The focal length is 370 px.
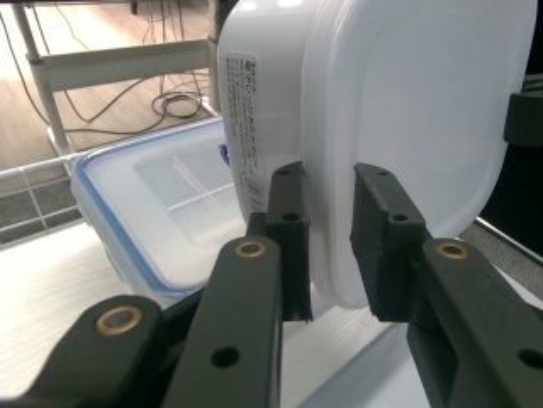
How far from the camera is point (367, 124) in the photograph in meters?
0.130

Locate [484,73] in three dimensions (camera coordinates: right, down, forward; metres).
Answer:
(0.093, -0.057, 0.153)

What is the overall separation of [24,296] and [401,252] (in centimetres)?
49.1

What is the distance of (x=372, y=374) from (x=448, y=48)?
376mm

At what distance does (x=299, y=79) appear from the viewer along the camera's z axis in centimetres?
12.2

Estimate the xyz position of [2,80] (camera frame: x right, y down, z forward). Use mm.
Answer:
(-1360, -626, 1997)

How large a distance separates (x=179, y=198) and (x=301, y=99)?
106mm

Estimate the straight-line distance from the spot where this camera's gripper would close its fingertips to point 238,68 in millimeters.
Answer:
66

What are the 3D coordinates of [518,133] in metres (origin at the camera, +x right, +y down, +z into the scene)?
(0.113, -0.032, 0.158)

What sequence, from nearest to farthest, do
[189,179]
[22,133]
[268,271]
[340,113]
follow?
1. [268,271]
2. [340,113]
3. [189,179]
4. [22,133]

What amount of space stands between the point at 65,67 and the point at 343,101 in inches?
65.01

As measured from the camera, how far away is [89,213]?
0.197 meters

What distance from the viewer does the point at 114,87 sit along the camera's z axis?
2091 millimetres

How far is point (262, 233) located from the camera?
0.091 meters

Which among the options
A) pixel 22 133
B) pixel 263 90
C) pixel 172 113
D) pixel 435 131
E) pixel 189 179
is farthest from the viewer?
pixel 172 113

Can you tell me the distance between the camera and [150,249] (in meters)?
0.174

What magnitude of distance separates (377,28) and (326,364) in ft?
1.222

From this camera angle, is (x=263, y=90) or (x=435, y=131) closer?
(x=263, y=90)

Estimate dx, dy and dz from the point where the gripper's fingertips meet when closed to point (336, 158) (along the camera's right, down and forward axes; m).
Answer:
(0.006, -0.010, 0.010)

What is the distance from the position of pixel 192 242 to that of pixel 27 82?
227.3cm

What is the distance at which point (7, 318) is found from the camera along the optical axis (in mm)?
427

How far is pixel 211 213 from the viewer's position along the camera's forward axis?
0.194 m

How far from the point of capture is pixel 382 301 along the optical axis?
0.290 feet

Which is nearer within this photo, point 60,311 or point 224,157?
point 224,157

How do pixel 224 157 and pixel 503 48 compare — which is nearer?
pixel 503 48

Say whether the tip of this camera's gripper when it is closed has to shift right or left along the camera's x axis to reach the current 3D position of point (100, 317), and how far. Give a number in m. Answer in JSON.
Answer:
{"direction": "left", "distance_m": 0.043}

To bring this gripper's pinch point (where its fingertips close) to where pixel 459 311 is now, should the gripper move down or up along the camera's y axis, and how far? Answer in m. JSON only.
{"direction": "down", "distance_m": 0.022}
